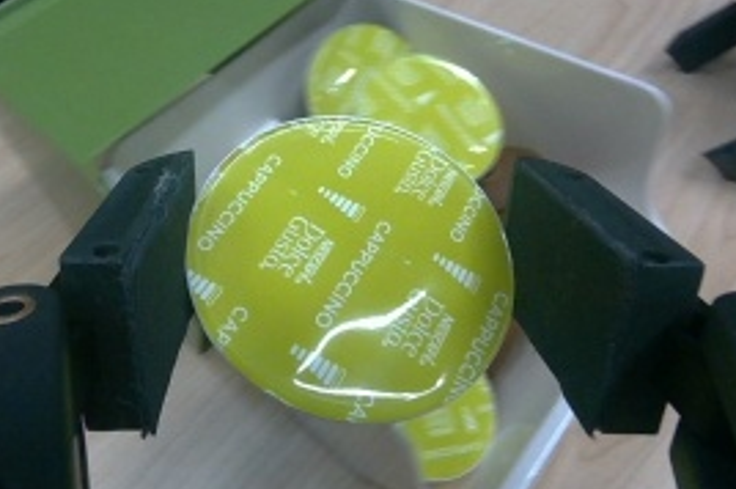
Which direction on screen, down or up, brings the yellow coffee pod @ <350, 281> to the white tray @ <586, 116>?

up

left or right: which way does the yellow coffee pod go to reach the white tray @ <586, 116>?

right

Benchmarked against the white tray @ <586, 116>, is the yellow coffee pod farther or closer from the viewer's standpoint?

closer

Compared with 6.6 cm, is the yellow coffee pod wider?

nope

